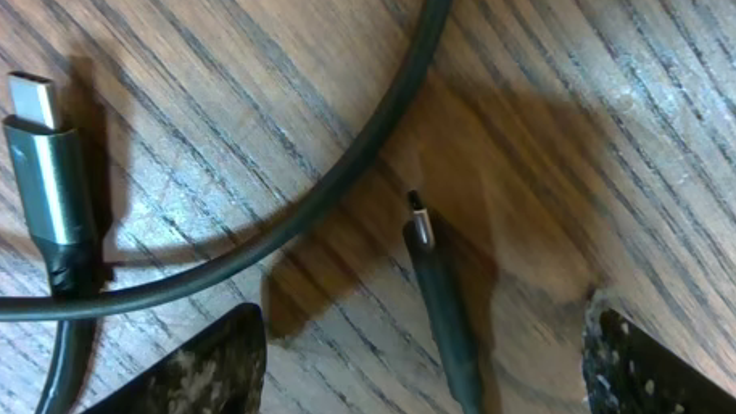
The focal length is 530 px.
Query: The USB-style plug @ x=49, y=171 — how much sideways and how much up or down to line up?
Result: 58 mm to the left; 33 mm up
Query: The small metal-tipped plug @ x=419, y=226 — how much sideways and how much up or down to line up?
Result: 1 mm to the left; 21 mm up
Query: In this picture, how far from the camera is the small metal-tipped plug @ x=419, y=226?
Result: 90 mm
